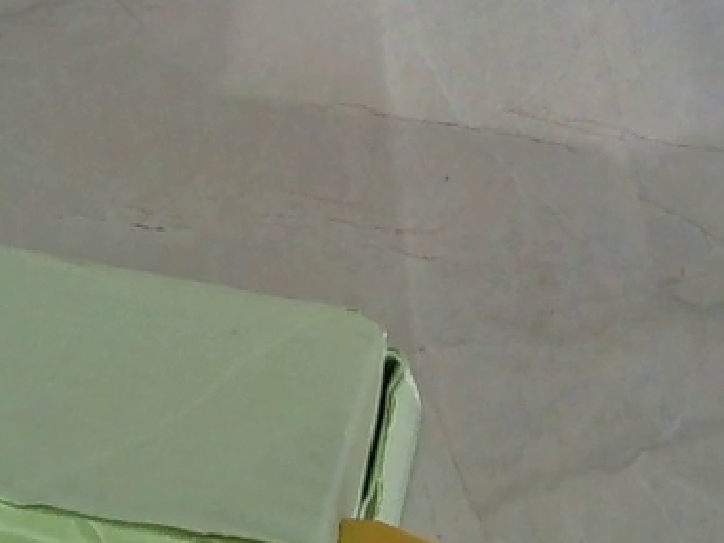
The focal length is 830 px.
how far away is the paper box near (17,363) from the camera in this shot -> Depth: 3.9 inches.
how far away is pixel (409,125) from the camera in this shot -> Depth: 8.7 inches.
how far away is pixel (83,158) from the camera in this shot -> Depth: 9.0 inches.
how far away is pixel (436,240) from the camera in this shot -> Depth: 8.4 inches.
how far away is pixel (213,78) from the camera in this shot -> Depth: 9.0 inches.
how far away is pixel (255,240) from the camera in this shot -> Depth: 8.6 inches.
